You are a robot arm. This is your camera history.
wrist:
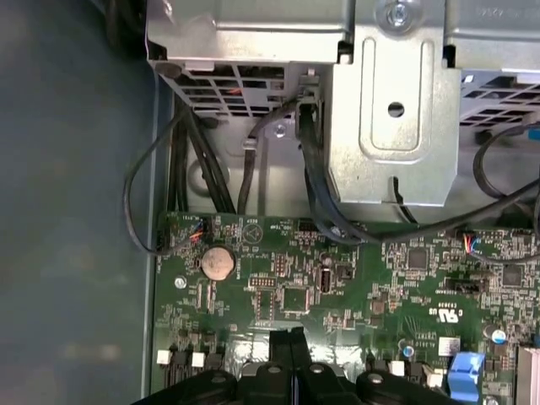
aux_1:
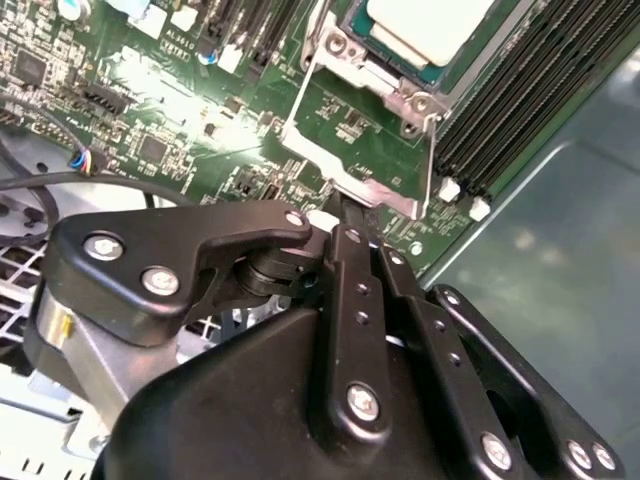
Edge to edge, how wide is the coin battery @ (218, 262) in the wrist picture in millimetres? 22 mm.
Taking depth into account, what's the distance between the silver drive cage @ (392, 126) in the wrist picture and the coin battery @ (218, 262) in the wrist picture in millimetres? 127 mm.
